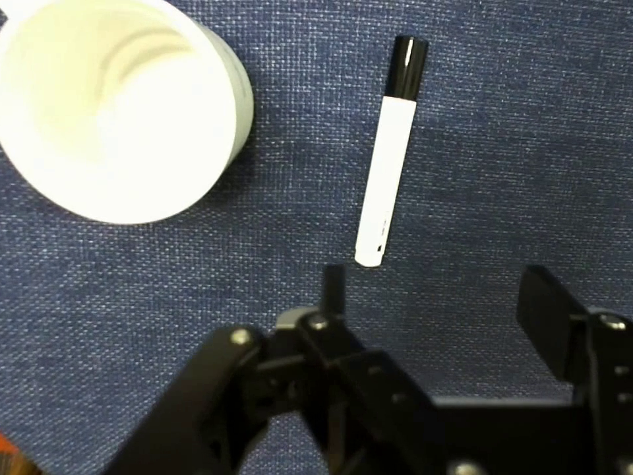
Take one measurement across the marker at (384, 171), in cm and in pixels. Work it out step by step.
Physical span: about 14.7 cm
Opposite edges: (365, 266), (413, 37)
Span in the image = sqrt((413 - 365)^2 + (266 - 37)^2) = 234 px
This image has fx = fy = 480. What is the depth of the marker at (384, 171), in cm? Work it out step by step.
Depth = focal length * physical span / span in the image = 480 * 14.7 / 234 = 30.2 cm
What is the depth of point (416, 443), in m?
0.075
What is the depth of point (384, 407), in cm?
8.6
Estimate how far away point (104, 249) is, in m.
0.314
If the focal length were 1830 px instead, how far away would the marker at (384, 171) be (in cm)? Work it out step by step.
Depth = focal length * physical span / span in the image = 1830 * 14.7 / 234 = 115.0 cm
